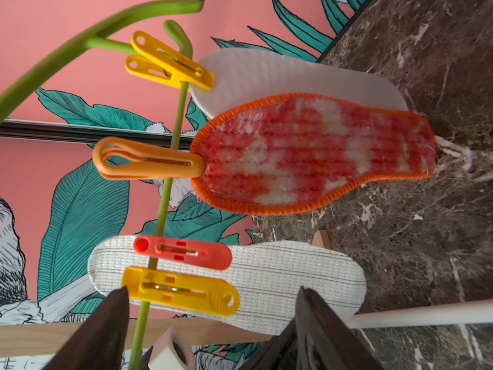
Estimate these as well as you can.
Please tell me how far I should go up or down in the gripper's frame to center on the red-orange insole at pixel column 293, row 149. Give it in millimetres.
Up 15 millimetres.
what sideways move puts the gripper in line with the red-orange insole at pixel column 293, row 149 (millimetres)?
Right 53 millimetres.
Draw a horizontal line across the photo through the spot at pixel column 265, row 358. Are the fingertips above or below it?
Above.
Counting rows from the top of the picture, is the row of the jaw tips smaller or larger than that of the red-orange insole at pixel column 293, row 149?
Larger.
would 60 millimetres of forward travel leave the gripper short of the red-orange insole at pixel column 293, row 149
Yes.
